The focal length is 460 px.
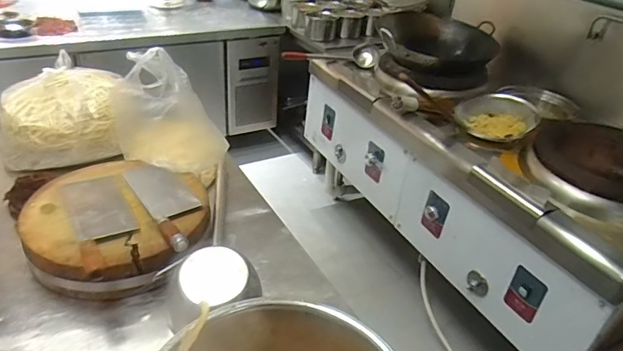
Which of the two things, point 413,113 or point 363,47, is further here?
point 363,47

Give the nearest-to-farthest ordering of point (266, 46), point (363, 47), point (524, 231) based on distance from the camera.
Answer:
1. point (524, 231)
2. point (363, 47)
3. point (266, 46)

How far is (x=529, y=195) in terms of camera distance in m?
1.270

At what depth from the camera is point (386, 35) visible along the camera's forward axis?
76.06 inches

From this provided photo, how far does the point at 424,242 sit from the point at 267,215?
2.368 feet

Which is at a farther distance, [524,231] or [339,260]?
[339,260]

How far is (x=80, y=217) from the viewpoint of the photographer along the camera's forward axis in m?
0.920

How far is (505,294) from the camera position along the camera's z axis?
135.5cm

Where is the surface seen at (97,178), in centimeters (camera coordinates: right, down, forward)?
(-49.5, 0.7, 106.0)

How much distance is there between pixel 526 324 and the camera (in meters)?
1.317

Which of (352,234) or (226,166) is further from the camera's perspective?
(352,234)

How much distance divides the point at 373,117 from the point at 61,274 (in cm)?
127.7

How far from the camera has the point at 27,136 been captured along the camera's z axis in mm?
1136

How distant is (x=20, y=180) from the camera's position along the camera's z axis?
108.6 centimetres

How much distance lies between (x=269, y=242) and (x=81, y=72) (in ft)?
2.392

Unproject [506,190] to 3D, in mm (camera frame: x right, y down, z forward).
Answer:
(543, 42, 1277)

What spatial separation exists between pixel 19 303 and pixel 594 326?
128.0cm

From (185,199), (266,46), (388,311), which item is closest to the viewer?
(185,199)

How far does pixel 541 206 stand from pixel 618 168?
52.9 cm

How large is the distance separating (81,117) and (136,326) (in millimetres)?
608

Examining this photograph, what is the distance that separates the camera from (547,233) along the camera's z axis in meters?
1.184

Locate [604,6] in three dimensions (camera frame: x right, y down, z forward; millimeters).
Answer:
(1236, -713, 1935)

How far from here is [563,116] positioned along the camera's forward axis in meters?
1.920
